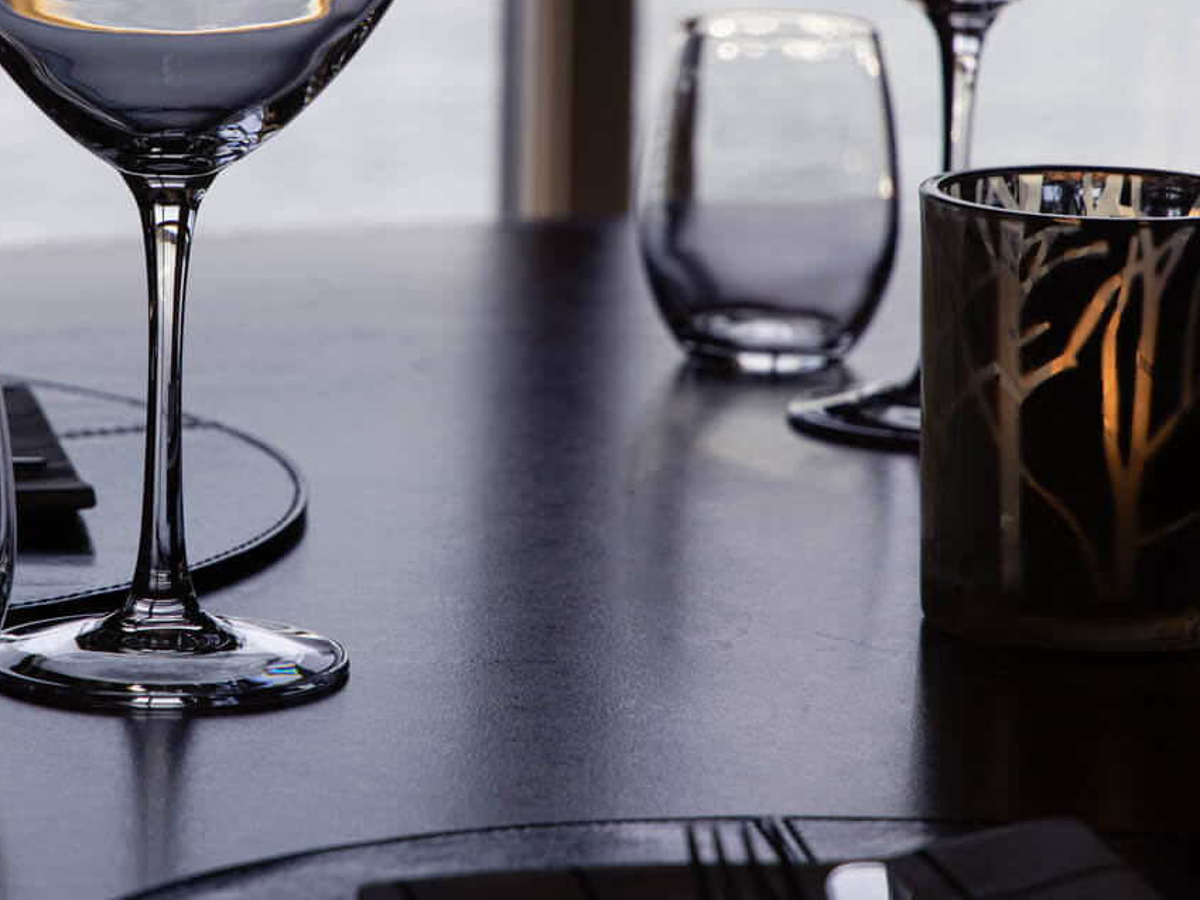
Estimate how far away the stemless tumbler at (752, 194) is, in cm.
152.0
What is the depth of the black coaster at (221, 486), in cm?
129.1
